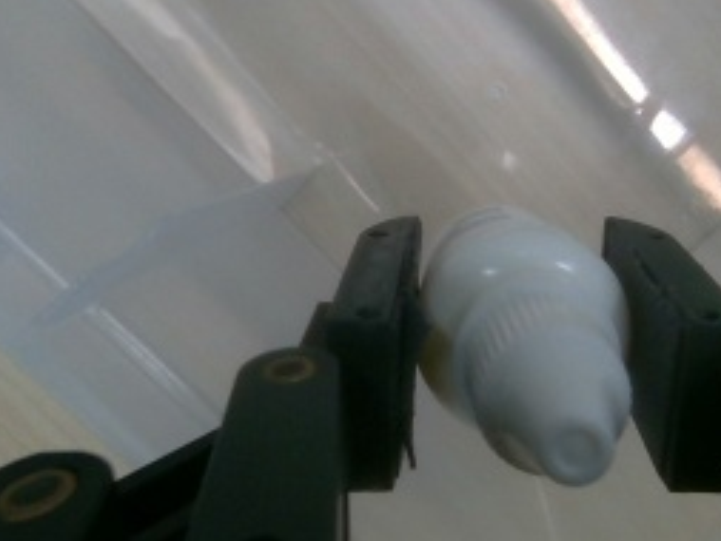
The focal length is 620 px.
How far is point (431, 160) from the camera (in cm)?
18.2
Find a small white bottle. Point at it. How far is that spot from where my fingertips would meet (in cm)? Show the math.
Where the fingertips would meet: pixel (501, 260), depth ~ 11.2 cm
Small white bottle: pixel (525, 357), depth ~ 7.4 cm
Forward = object depth - fingertip depth = 7.4 - 11.2 = -3.8 cm
Right of the fingertips ~ 0.0 cm
Down from the fingertips ~ 0.9 cm
Distance = sqrt(forward**2 + right**2 + down**2) = sqrt((-3.8)**2 + 0.0**2 + 0.9**2) = 3.9 cm
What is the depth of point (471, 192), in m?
0.184
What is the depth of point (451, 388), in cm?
8.5
